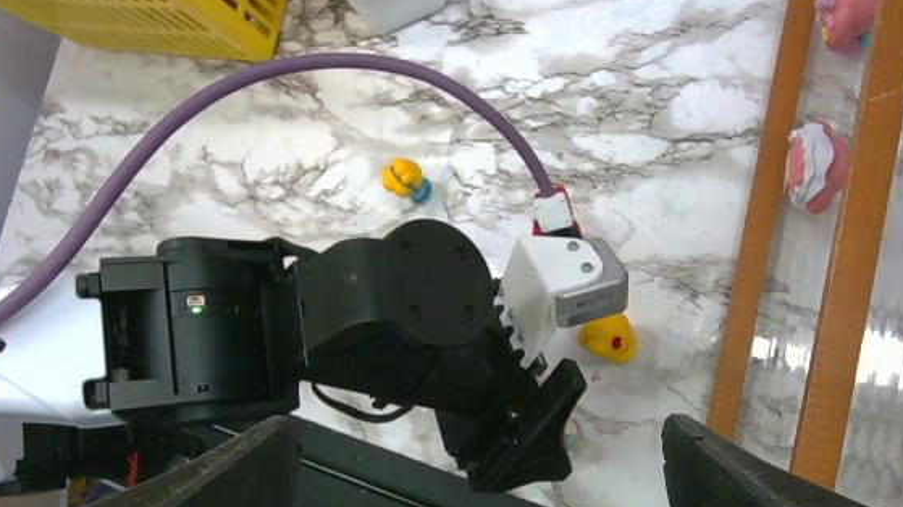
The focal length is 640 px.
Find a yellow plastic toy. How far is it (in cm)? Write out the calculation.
Location: (608, 336)
Endpoints: (586, 348), (636, 334)
Size in the image = √((636 - 586)² + (348 - 334)²) = 52 px
Physical size ≈ 3.9 cm
Depth = focal length · physical size / size in the image = 640 · 3.9 / 52 = 48.0 cm
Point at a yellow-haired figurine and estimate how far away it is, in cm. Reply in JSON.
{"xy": [404, 178], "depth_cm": 50.6}
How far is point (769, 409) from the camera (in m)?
0.454
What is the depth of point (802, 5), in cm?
45.6
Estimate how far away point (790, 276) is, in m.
0.459
